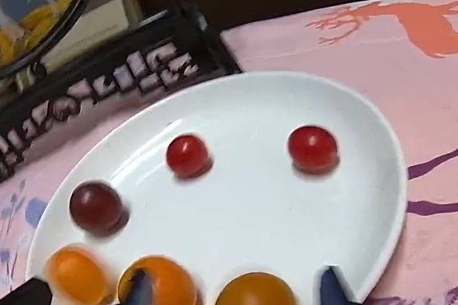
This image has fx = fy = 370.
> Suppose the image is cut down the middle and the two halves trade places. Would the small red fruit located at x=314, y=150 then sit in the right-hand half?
No
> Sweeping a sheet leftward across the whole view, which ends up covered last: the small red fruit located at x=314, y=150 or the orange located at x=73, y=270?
The orange
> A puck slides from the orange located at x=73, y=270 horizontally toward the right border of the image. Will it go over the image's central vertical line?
Yes
